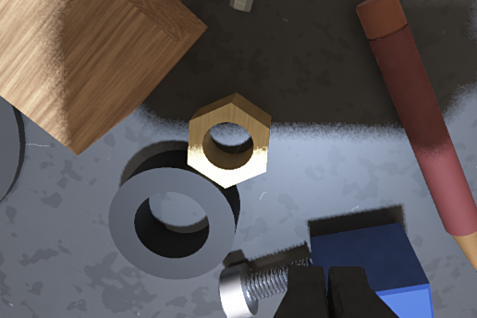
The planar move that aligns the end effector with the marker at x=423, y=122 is 0.045 m to the right and 0.017 m up.
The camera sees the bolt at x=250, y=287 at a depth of 0.183 m.
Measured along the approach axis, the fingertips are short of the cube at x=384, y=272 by 0.055 m.
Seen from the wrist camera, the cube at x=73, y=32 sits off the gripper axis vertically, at 0.057 m up.
